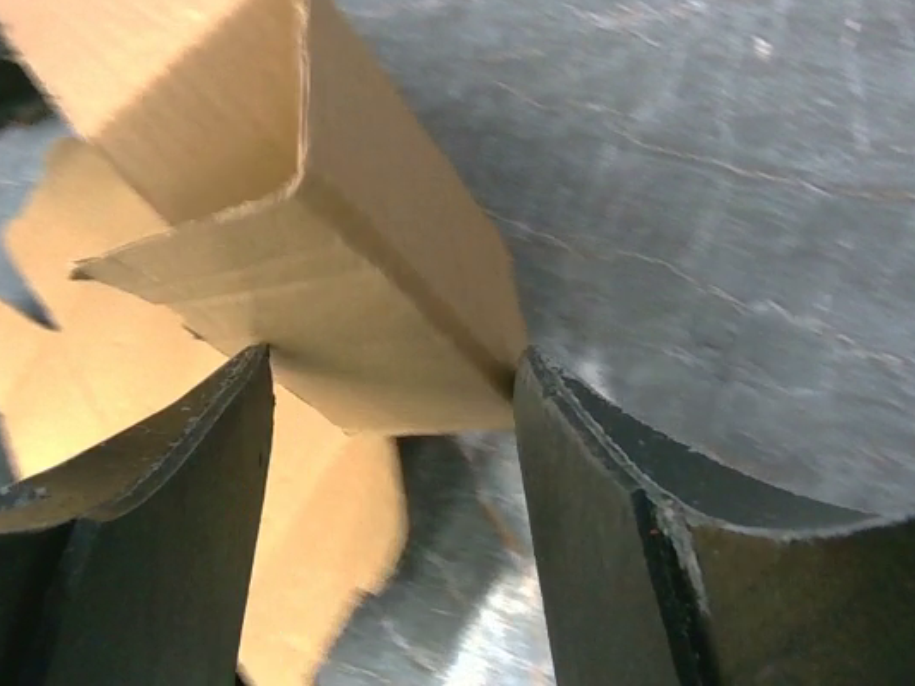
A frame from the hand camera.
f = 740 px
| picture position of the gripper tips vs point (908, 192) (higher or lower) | lower |
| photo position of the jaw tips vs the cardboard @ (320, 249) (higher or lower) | lower |
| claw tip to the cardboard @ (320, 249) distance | 0.042 m |
